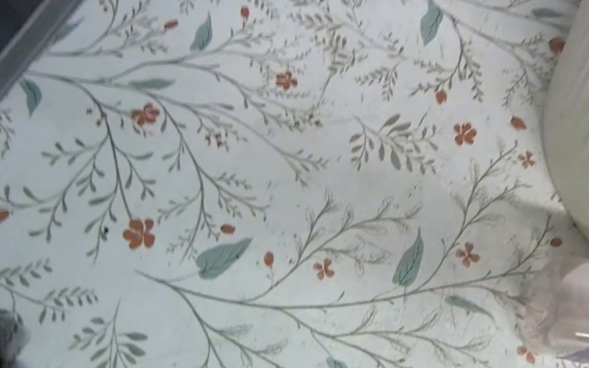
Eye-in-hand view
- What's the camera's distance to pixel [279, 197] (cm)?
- About 30.7 centimeters.
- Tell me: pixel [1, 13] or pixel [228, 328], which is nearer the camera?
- Pixel [228, 328].
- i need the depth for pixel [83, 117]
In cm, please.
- About 35.2 centimeters.
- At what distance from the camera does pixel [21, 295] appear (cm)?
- About 31.4 centimeters.
